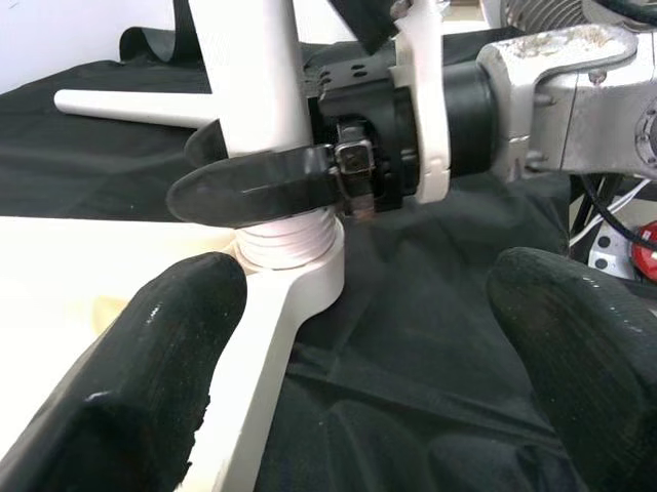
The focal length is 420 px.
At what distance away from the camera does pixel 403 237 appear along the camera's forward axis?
0.26 metres

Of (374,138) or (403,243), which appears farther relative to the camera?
(403,243)

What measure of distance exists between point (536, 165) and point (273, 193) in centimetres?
10.6

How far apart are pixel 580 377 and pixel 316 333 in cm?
15.4

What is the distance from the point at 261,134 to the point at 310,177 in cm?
2.5

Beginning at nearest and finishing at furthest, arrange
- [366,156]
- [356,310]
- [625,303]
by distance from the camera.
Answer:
1. [625,303]
2. [366,156]
3. [356,310]

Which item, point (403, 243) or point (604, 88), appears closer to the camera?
point (604, 88)

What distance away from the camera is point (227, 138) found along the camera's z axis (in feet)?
0.53

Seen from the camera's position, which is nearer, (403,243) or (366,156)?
(366,156)

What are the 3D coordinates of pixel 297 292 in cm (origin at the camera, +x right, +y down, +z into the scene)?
(-1.6, 2.1, 19.1)

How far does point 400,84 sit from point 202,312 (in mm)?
114

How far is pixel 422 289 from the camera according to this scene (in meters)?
0.23

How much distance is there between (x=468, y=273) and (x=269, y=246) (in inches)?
4.77

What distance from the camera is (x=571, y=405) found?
0.07 m

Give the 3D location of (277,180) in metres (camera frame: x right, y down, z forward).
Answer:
(-0.019, -0.023, 0.148)

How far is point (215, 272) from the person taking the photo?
0.09 meters

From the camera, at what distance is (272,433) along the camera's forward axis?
0.17 metres

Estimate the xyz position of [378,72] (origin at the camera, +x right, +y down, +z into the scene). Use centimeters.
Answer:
(1.7, -6.5, 15.4)

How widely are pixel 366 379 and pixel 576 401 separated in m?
0.12

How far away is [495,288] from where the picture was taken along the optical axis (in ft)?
0.33

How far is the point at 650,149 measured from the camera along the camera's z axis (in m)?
0.15

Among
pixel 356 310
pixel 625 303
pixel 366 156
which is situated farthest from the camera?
pixel 356 310

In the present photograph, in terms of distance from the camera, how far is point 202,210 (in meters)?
0.16
